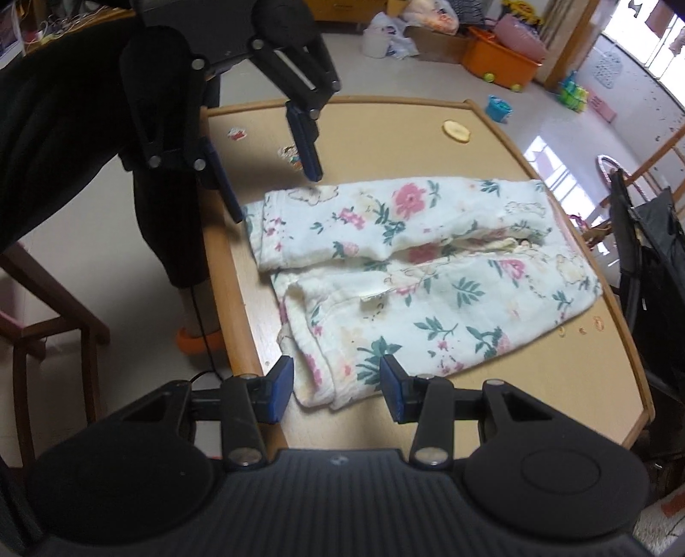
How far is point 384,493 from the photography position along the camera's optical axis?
46 millimetres

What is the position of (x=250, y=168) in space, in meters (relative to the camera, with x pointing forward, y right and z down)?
(0.260, -0.077, -0.106)

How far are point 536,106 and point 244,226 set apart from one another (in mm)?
2398

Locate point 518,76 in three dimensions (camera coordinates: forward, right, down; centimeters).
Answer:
(152.3, 122.0, -142.3)

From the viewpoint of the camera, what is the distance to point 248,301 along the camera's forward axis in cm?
20.4

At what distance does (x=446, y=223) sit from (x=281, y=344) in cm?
15.5

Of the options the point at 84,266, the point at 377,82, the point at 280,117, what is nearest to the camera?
the point at 280,117

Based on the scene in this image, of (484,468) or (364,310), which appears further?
(364,310)

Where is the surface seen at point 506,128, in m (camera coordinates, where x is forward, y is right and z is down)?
(1.338, 0.889, -0.835)

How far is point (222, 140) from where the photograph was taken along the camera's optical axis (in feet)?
0.89

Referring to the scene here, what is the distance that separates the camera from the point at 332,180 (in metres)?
0.27

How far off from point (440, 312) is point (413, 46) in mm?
1869

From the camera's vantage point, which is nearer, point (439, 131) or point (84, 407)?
point (439, 131)

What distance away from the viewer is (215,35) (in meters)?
0.13

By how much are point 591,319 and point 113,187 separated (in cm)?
123.6

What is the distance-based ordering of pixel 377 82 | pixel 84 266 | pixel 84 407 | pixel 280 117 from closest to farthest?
pixel 280 117 < pixel 84 407 < pixel 84 266 < pixel 377 82

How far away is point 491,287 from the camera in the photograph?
22.1 cm

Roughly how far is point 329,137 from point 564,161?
70.34 inches

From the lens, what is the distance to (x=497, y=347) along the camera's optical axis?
0.21m

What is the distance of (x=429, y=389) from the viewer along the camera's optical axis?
0.09 m

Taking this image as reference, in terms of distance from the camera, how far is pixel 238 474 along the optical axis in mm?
50

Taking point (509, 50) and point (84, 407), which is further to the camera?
point (509, 50)

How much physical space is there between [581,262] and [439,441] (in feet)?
1.02
